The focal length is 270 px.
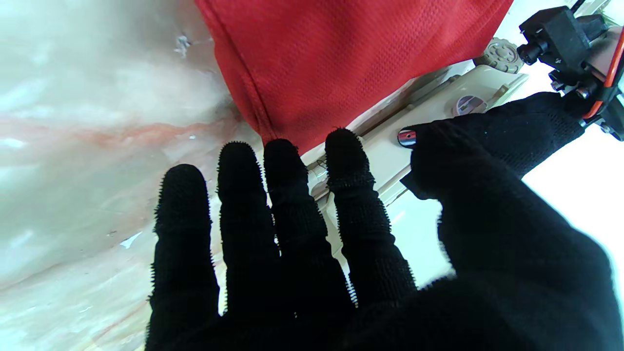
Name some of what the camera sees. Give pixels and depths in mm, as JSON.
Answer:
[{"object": "shirt", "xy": [341, 64], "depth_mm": 107}]

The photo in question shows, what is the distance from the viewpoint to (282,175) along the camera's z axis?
107 millimetres

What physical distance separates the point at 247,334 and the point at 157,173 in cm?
11.2

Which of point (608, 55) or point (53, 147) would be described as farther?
point (608, 55)

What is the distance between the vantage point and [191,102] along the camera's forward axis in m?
0.123

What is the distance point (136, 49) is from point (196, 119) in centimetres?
4.5

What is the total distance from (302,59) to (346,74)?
0.090 ft

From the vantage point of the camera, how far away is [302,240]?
10.0 centimetres

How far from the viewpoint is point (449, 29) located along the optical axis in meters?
0.151

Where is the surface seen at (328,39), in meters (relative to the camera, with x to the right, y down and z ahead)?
(0.005, -0.047, 0.091)

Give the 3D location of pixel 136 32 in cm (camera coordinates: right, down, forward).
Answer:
(-5.8, -4.7, 8.7)

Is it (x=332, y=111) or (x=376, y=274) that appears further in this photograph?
(x=332, y=111)

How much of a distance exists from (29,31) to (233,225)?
79mm

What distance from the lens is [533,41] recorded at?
20.9 centimetres

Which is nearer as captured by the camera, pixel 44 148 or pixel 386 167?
pixel 44 148

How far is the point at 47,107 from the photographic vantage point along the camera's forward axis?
8.7cm

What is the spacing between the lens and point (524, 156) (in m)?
0.206

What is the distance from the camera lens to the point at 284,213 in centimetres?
10.5
